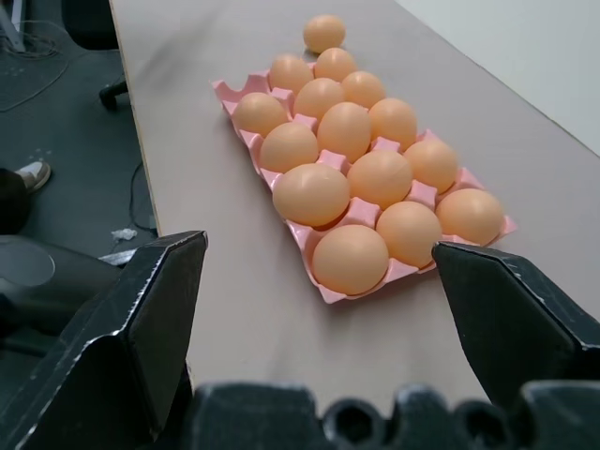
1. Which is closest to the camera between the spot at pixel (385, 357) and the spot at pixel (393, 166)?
That's the spot at pixel (385, 357).
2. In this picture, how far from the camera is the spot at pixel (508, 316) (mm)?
Around 71 mm.
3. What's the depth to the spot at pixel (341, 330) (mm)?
That's 214 mm.
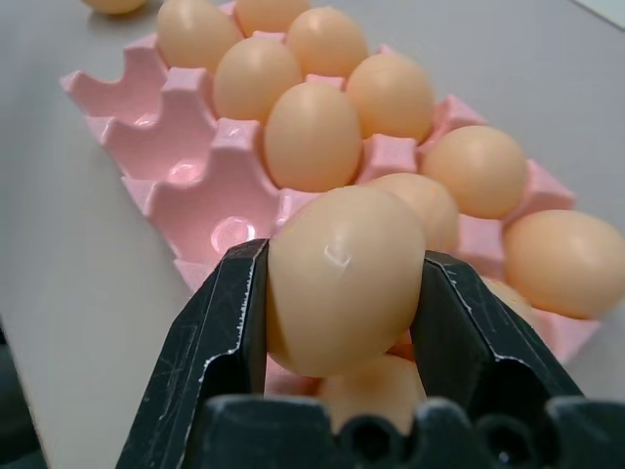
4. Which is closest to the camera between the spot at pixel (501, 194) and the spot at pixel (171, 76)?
That's the spot at pixel (501, 194).
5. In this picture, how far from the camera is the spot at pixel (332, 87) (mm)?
Around 158 mm.
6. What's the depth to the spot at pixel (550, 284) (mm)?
That's 133 mm.
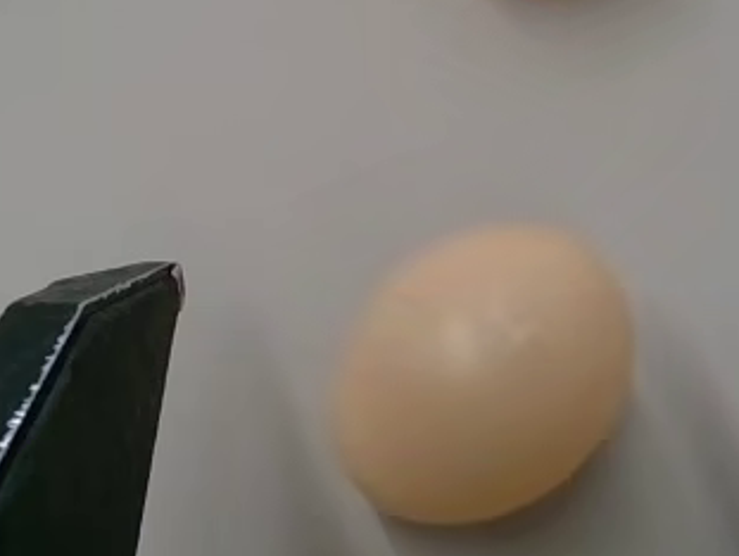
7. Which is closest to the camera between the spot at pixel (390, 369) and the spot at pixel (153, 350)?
That's the spot at pixel (153, 350).
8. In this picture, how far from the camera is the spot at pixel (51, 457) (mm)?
Around 66 mm.
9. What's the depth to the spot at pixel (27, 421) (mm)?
That's 64 mm.
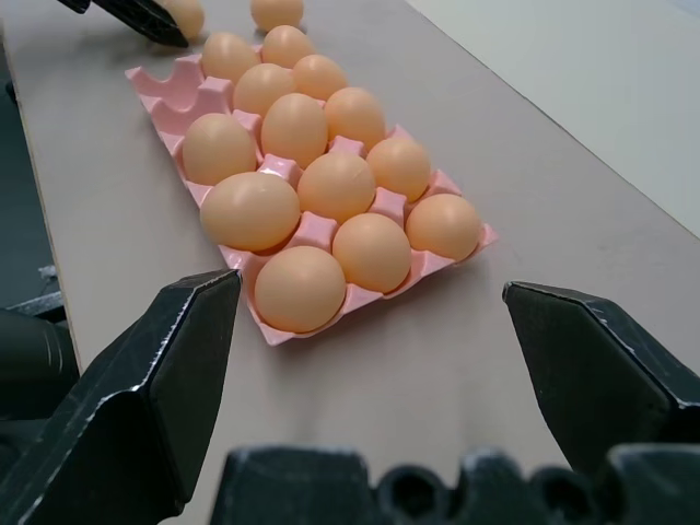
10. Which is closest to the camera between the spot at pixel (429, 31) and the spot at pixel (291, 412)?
That's the spot at pixel (291, 412).
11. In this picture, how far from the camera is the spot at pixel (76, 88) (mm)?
Around 329 mm.
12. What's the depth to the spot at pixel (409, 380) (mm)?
That's 205 mm.
